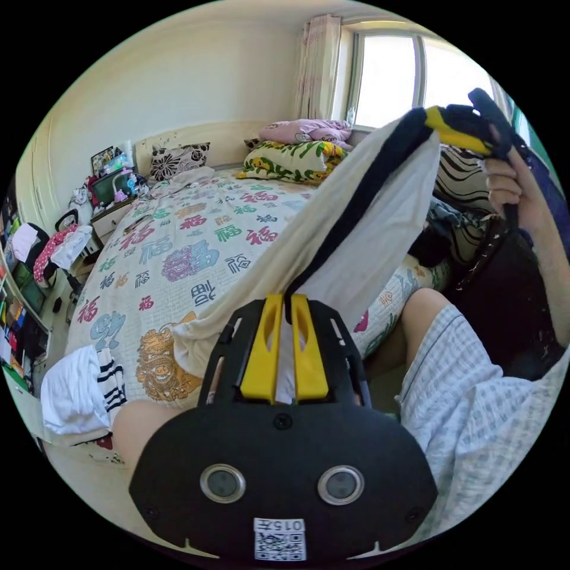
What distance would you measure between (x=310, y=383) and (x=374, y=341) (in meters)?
0.478

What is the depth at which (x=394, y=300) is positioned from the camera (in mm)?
482

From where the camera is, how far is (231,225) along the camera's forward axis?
2.277ft

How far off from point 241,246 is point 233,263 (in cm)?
9.6

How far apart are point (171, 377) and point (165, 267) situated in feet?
1.314

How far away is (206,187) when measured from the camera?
46.66 inches

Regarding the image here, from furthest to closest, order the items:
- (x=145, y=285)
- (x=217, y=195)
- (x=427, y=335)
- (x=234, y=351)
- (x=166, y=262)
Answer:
1. (x=217, y=195)
2. (x=166, y=262)
3. (x=145, y=285)
4. (x=427, y=335)
5. (x=234, y=351)

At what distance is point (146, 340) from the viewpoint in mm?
325

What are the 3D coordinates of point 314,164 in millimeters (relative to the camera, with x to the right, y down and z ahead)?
(209, -1003, 1084)

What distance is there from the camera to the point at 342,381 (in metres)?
0.063

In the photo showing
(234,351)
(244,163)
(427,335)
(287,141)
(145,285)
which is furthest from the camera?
(244,163)

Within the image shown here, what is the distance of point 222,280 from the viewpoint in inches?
18.85

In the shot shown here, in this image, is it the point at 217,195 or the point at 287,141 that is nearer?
the point at 217,195

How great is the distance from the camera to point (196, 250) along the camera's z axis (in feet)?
1.869

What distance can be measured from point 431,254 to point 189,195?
1.648m

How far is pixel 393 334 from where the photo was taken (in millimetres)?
515

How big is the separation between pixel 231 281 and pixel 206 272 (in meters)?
0.101

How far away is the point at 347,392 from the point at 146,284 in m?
0.641

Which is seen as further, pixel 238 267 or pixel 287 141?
pixel 287 141

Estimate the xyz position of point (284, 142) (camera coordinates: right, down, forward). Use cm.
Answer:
(-4.3, -144.7, 123.3)

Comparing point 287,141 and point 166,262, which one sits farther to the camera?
point 287,141

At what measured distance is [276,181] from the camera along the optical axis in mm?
1299

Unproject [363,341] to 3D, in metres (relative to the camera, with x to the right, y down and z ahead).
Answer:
(0.202, 0.136, 0.413)
